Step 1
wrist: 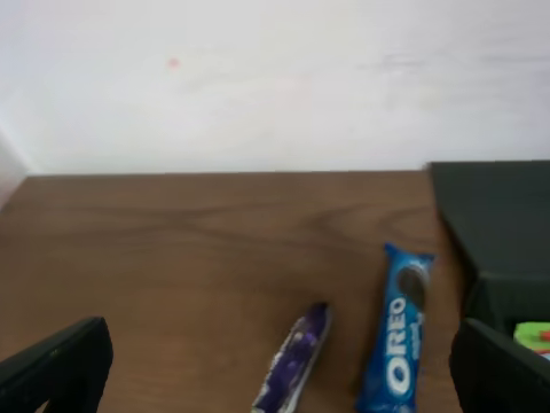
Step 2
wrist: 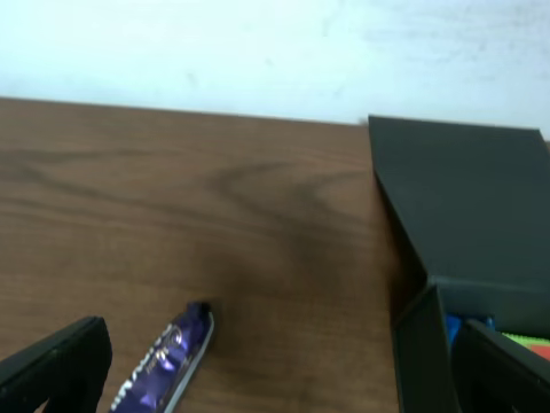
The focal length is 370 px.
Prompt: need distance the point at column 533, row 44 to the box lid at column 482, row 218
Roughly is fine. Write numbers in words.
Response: twenty-one centimetres

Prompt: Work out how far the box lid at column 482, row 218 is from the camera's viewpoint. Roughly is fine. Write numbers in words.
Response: twenty-nine centimetres

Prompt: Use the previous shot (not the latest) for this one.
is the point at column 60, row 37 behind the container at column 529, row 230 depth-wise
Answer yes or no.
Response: yes

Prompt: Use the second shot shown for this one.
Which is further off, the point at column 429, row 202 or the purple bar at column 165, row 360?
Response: the point at column 429, row 202

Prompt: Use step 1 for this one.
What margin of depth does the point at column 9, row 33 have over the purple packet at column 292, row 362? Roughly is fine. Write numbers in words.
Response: sixteen centimetres

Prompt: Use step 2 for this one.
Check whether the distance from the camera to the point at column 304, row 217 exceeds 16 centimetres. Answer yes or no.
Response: yes

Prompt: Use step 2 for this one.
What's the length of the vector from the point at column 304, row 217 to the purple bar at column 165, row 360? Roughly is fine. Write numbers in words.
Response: seventeen centimetres

